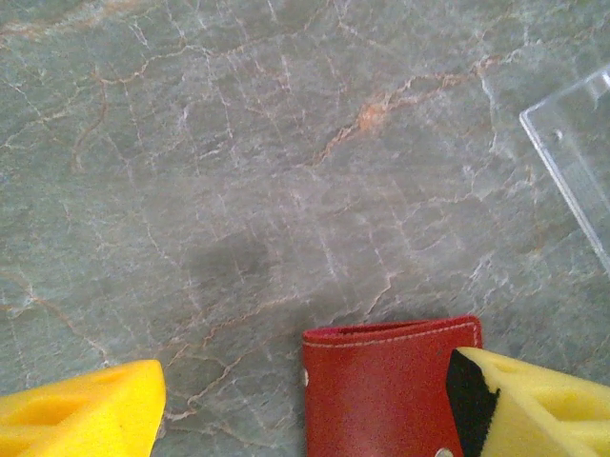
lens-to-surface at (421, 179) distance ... 6.7 inches.
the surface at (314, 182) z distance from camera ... 6.4 inches.
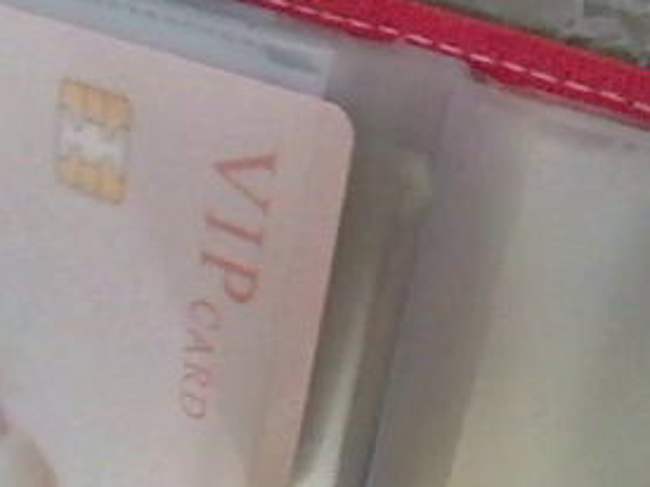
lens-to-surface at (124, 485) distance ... 4.3 inches.
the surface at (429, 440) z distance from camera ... 3.7 inches.
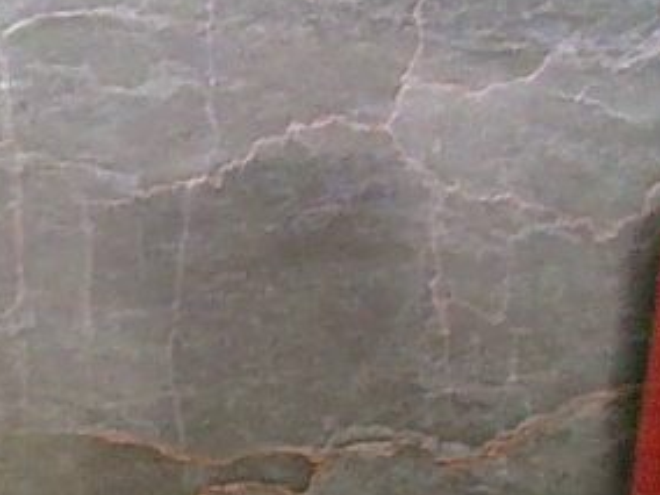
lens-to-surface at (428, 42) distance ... 3.9 inches.
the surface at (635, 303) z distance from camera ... 4.0 inches.
